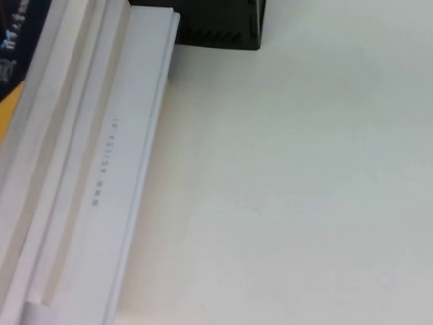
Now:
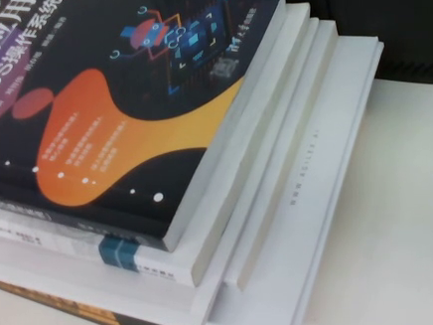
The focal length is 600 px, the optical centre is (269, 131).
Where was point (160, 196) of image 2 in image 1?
out of view
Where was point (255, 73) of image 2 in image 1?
[38, 70]
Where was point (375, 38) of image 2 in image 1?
[170, 9]
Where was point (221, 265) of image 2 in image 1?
[22, 289]
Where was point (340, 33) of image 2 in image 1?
[132, 3]
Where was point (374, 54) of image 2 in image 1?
[171, 26]
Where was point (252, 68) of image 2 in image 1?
[34, 67]
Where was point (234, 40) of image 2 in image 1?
[9, 33]
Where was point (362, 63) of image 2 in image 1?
[159, 36]
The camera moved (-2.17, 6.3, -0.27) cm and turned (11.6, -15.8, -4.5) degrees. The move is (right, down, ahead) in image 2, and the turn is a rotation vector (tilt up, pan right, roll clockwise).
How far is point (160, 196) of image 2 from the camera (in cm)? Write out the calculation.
Same point in image 1: out of view, so can't triangulate
Depth by eye ≈ 29.3 cm
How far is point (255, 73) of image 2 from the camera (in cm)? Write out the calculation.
Same point in image 1: (38, 70)
Lens distortion: small
Corrected for the turn = (38, 70) rotated by (-11.6, 15.8, 4.5) degrees = (215, 182)
Shift in y = 182 - 73 = 109 px
Pixels from centre = 182 - 131 = 51 px
Depth = (focal length · move down - pixels from centre · move ahead) / shift = (600 · 6.3 - 51 · (-0.27)) / 109 = (3780 - (-13.77)) / 109 = 3793.77 / 109 = 34.8 cm
